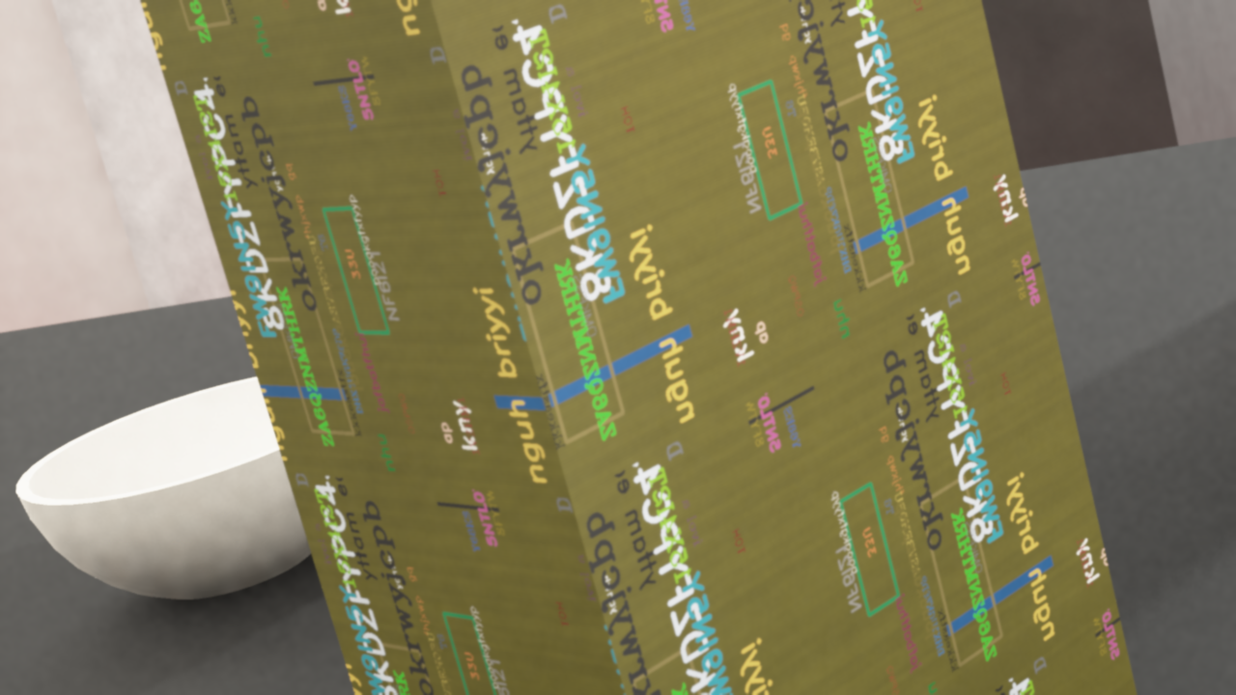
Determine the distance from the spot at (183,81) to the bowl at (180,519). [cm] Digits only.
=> 24.3
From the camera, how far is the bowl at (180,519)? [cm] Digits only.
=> 55.7
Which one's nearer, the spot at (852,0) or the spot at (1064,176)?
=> spot at (852,0)
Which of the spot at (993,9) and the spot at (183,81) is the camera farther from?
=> spot at (993,9)
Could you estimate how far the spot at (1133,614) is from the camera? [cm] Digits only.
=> 43.5
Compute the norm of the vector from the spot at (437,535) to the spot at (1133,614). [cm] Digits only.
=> 16.2
